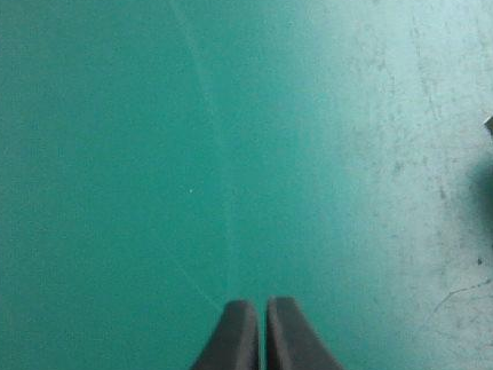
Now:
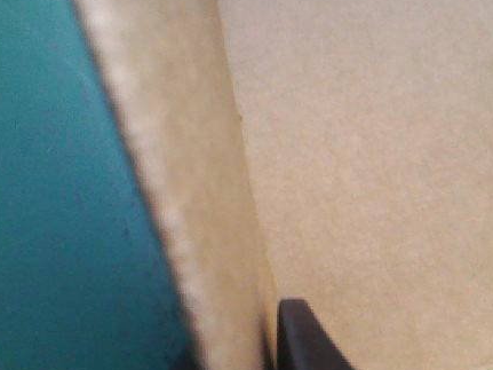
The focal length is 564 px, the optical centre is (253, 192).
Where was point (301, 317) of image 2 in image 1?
on the gripper
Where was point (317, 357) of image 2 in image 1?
on the gripper
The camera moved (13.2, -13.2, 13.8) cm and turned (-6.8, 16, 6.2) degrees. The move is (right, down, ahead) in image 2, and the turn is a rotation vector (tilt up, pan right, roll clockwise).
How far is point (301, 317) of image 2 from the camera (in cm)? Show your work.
Match in image 1: it moves with the camera, so can't triangulate
Depth by eye ≈ 10.5 cm
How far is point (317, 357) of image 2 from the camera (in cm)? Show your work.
Match in image 1: it moves with the camera, so can't triangulate
Depth by eye ≈ 9.0 cm
